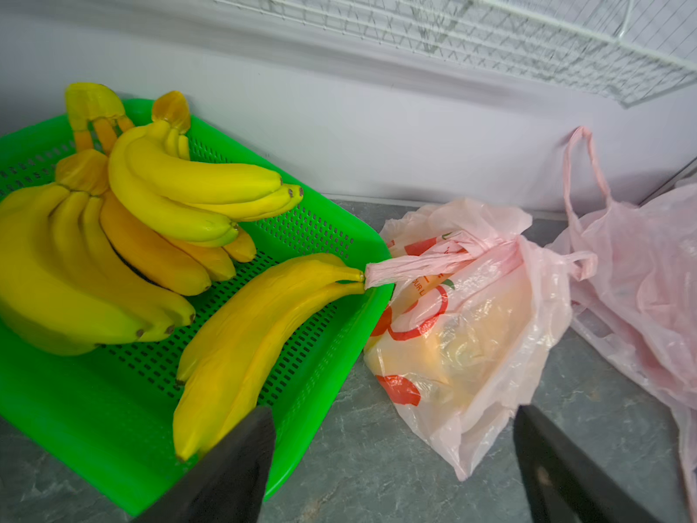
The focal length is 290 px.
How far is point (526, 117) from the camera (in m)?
0.443
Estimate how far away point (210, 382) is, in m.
0.221
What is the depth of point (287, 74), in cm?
34.9
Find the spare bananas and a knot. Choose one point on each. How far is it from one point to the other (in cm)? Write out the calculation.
Spare bananas: at (260, 339), depth ≈ 27.3 cm
Knot: at (508, 246), depth ≈ 28.9 cm
Offset across the image ≈ 25.1 cm
Depth offset = 28.9 - 27.3 = 1.6 cm
Distance = sqrt(offset across the image^2 + depth offset^2) = sqrt(25.1^2 + 1.6^2) = 25.2 cm
